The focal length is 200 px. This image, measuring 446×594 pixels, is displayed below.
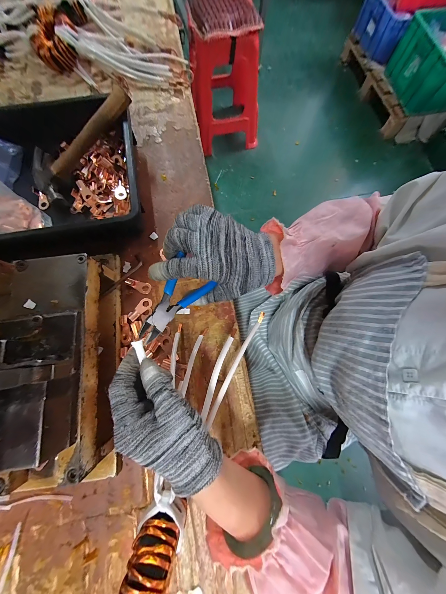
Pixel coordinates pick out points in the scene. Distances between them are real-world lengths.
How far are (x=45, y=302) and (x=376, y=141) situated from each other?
1538mm

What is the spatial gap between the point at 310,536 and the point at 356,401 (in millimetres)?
130

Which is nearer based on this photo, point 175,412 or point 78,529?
point 175,412

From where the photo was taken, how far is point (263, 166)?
1189 millimetres

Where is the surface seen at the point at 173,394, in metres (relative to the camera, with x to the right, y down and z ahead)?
(-0.046, 0.090, 0.182)

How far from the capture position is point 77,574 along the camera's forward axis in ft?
0.777

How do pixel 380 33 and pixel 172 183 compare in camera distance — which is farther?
pixel 380 33

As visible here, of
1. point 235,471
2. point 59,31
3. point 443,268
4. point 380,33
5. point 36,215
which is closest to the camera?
point 443,268

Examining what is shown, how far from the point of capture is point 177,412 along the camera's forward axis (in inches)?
6.75

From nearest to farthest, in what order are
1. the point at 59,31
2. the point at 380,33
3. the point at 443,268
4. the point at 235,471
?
the point at 443,268 < the point at 235,471 < the point at 59,31 < the point at 380,33

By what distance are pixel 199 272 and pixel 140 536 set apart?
25.8cm

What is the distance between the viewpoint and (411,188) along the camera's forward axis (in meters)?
0.231

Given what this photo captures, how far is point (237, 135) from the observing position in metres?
1.132

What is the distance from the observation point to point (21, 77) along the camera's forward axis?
42.3cm

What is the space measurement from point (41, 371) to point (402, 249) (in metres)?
0.369

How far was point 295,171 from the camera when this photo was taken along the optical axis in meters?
1.116

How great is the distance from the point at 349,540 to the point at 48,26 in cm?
94.9

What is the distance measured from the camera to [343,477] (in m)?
0.811

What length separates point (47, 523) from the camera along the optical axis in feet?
0.823

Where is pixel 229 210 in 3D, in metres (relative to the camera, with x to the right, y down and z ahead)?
(0.039, -0.492, 1.129)

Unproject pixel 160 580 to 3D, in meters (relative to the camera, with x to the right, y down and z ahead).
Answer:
(-0.053, 0.242, 0.169)

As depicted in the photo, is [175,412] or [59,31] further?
[59,31]

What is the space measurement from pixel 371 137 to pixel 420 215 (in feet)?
4.091
